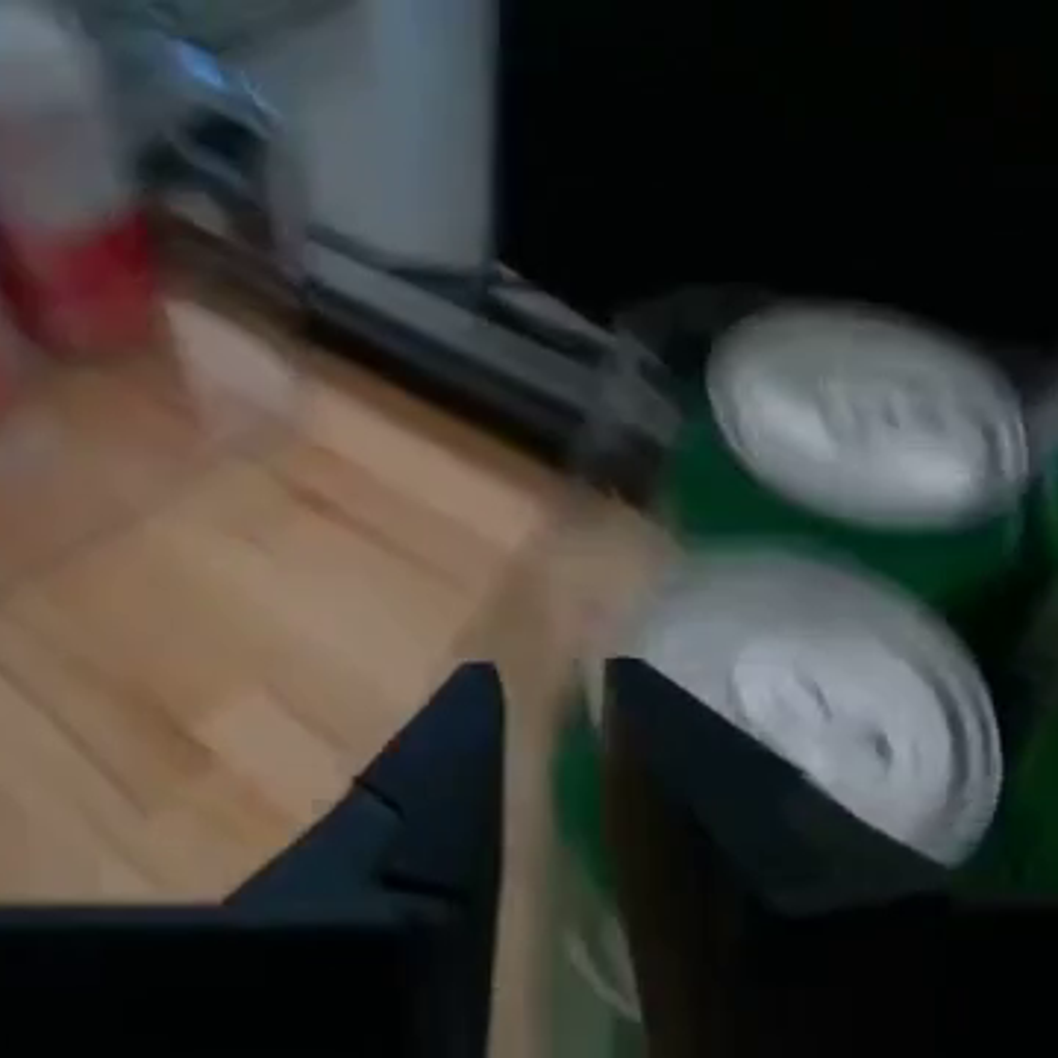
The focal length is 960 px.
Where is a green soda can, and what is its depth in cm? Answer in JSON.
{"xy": [850, 451], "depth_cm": 17.0}
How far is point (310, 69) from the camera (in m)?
2.61
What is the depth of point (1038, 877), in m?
0.13
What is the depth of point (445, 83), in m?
2.51
